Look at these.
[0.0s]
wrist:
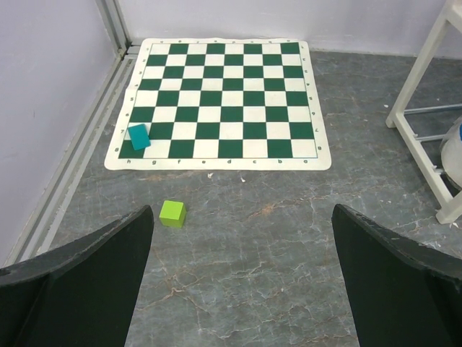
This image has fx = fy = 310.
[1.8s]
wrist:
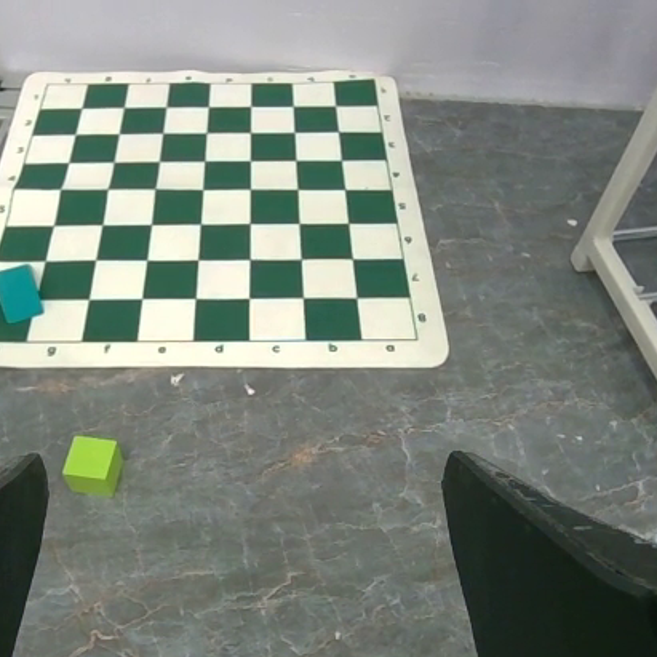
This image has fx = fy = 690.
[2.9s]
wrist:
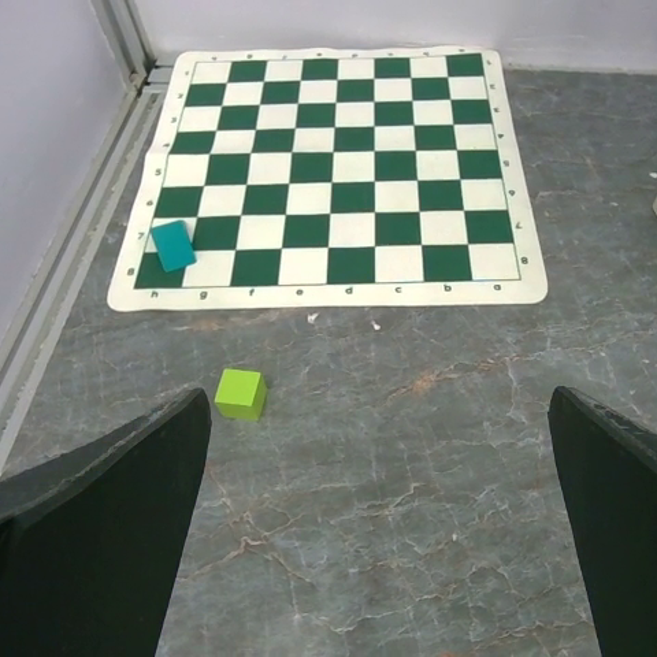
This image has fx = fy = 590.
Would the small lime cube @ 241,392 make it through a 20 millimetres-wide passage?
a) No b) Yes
a)
